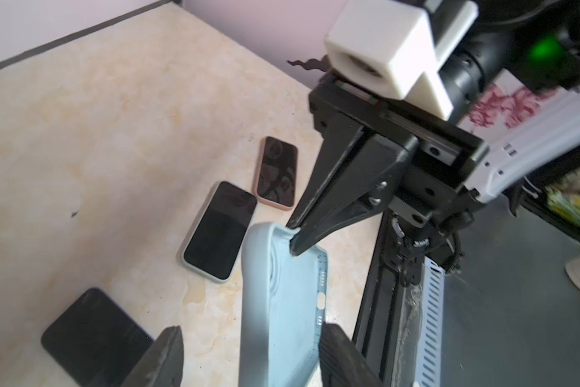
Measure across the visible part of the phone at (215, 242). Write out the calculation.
True size ≈ 14.6 cm
Endpoints: (201, 274), (240, 188)
Apparent size = √((240 - 201)² + (274 - 188)²) = 94 px
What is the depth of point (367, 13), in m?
0.101
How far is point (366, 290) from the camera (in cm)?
45.4
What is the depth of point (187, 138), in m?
0.528
